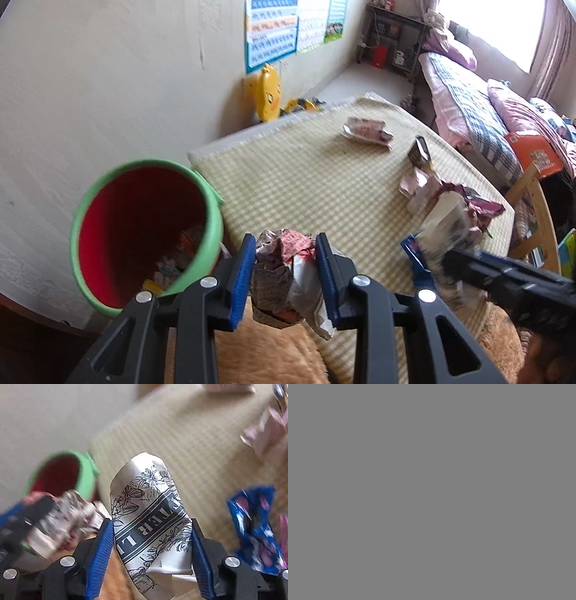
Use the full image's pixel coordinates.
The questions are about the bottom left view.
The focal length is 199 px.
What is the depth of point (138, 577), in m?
0.108
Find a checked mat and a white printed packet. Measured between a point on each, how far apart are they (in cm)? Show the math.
Checked mat: pixel (181, 439), depth ~ 32.6 cm
White printed packet: pixel (149, 516), depth ~ 11.8 cm
Difference across the image ~ 10.1 cm
Depth difference = 32.6 - 11.8 = 20.8 cm
Distance = sqrt(difference across the image**2 + depth difference**2) = sqrt(10.1**2 + 20.8**2) = 23.1 cm
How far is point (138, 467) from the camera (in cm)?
12.6
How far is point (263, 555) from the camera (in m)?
0.155
